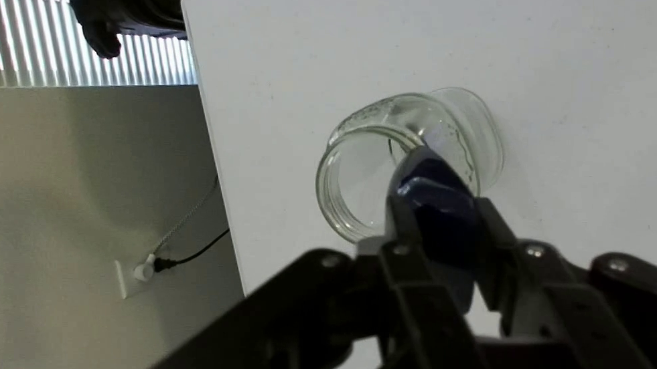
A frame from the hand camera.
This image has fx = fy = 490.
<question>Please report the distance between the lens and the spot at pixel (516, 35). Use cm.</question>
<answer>34.1</answer>
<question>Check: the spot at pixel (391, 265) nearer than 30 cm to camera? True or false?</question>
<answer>True.</answer>
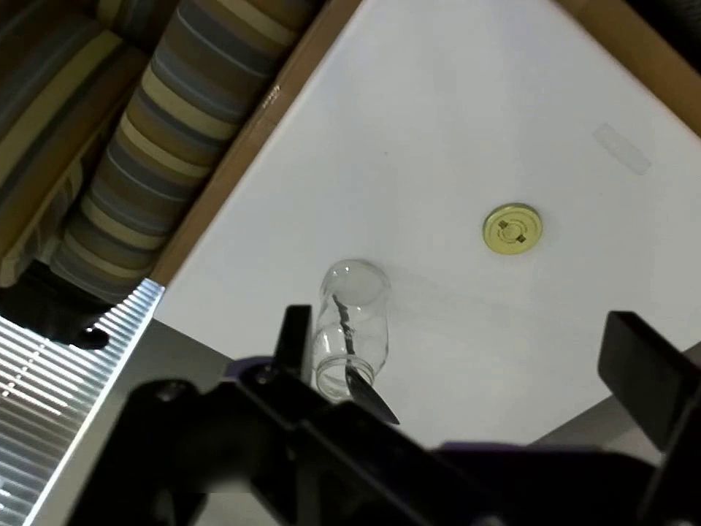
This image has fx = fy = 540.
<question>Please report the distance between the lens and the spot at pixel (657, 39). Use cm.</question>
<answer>53.5</answer>
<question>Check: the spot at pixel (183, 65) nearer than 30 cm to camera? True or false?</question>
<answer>False.</answer>
